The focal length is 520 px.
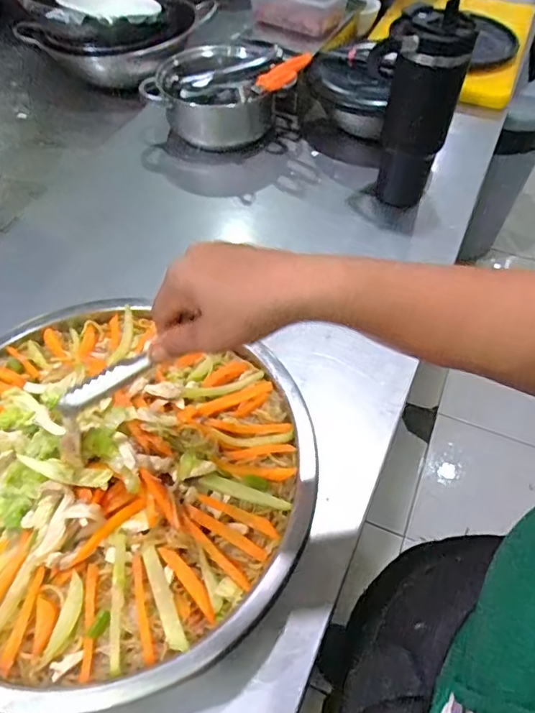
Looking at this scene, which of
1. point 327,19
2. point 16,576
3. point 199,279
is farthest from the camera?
point 327,19

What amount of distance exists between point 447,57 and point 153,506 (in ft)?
1.93

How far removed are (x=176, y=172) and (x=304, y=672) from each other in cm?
74.9

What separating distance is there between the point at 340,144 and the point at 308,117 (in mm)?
75

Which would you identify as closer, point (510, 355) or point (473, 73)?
point (510, 355)

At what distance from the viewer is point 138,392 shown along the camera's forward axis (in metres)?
0.48

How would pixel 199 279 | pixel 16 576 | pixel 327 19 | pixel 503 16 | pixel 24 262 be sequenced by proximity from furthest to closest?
pixel 503 16 → pixel 327 19 → pixel 24 262 → pixel 16 576 → pixel 199 279

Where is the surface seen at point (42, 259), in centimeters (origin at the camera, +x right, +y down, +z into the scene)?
(-33.9, -14.6, 78.1)

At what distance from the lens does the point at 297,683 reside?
0.42m

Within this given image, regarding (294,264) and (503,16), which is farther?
(503,16)

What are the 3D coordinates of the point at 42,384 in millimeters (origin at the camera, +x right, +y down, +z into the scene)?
(-216, 26, 497)

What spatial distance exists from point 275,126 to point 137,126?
0.24 meters

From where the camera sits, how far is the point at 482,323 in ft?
1.03

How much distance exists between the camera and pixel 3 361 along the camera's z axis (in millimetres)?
525

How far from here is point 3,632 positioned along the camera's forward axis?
0.39 m

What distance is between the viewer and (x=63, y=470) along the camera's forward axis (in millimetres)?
406

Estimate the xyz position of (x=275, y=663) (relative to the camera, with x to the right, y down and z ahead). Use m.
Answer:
(0.007, 0.252, 0.427)

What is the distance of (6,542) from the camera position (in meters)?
0.41

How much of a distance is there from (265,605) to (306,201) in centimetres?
60.6

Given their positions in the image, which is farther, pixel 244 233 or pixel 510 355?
pixel 244 233

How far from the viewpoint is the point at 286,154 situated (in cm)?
88.0

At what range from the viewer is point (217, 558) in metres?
0.42

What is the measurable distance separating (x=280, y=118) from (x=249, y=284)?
73.8 centimetres
